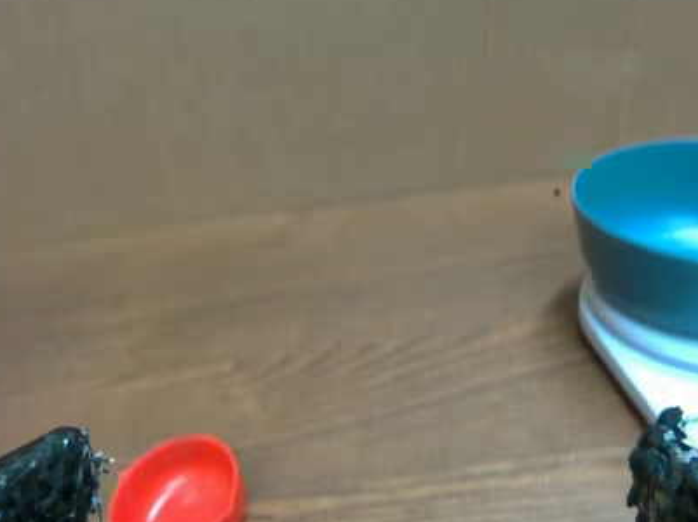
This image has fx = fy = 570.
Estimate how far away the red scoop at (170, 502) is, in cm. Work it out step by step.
True span ≈ 6.5 cm
Endpoints: (112, 502), (244, 502)
Span in the image = 244 − 112 = 132 px
Distance from the camera = focal length × true span ÷ span in the image = 570 × 6.5 ÷ 132 = 28.1 cm
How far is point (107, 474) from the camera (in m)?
0.327
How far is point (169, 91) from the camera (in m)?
0.546
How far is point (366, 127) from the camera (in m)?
0.581
